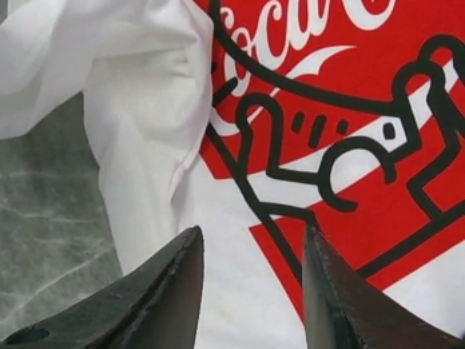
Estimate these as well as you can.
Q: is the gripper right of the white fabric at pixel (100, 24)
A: Yes.
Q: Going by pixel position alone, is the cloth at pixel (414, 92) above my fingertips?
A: Yes.
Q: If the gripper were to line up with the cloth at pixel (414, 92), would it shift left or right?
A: Right.
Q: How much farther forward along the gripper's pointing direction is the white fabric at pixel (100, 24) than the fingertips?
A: 16.9 centimeters.
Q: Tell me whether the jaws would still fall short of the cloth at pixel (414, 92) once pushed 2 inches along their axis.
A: Yes.
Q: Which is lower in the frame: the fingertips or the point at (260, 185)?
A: The fingertips.
